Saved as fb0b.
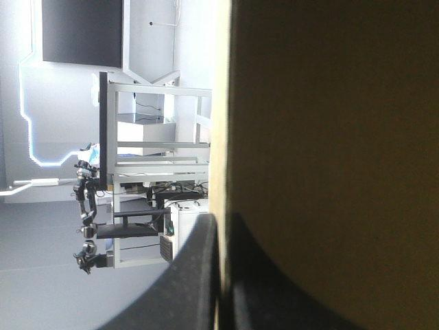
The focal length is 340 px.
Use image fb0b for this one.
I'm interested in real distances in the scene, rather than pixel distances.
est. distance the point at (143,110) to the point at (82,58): 1.07 m
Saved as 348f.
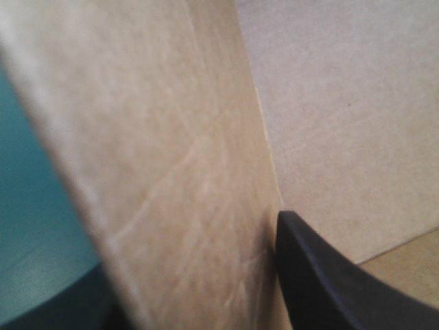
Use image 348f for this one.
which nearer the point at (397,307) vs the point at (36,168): The point at (397,307)
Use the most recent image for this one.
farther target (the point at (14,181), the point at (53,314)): The point at (14,181)
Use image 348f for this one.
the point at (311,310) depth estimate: 0.08 m
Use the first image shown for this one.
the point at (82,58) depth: 4.53 m
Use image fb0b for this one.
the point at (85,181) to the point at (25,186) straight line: 0.61 m
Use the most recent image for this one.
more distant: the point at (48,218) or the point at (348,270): The point at (48,218)
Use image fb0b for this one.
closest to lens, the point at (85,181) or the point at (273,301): The point at (273,301)
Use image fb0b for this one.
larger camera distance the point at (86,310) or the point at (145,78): The point at (145,78)
